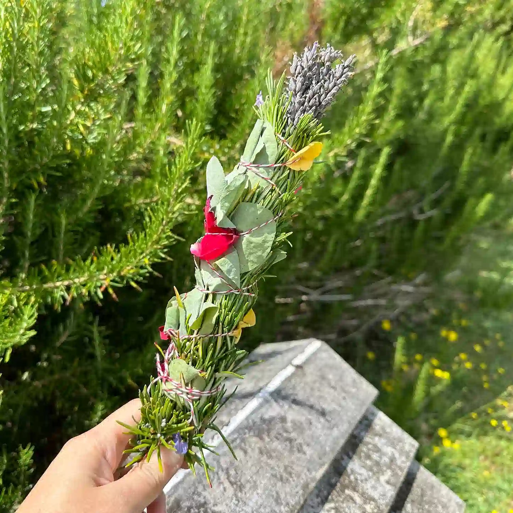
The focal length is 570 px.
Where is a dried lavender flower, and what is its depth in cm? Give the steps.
Location: (315, 81)
Endpoints: (289, 123), (335, 49)
Apparent span = sqrt((335 - 289)^2 + (123 - 49)^2) = 87 px
True span ≈ 4.9 cm
Depth = focal length * true span / apparent span = 570 * 4.9 / 87 = 32.1 cm
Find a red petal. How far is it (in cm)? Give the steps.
Location: (213, 245)
Endpoints: (192, 253), (238, 236)
Apparent span = sqrt((238 - 192)^2 + (253 - 236)^2) = 49 px
True span ≈ 2.8 cm
Depth = focal length * true span / apparent span = 570 * 2.8 / 49 = 32.6 cm
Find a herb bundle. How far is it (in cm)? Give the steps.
Location: (234, 258)
Endpoints: (157, 455), (317, 46)
Apparent span = sqrt((317 - 157)^2 + (455 - 46)^2) = 439 px
True span ≈ 25.8 cm
Depth = focal length * true span / apparent span = 570 * 25.8 / 439 = 33.5 cm
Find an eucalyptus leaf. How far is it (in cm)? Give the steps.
Location: (256, 238)
Endpoints: (252, 268), (254, 203)
Apparent span = sqrt((254 - 252)^2 + (268 - 203)^2) = 65 px
True span ≈ 3.7 cm
Depth = focal length * true span / apparent span = 570 * 3.7 / 65 = 32.4 cm
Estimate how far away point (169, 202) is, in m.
0.480
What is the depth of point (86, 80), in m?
0.472
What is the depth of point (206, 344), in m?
0.347
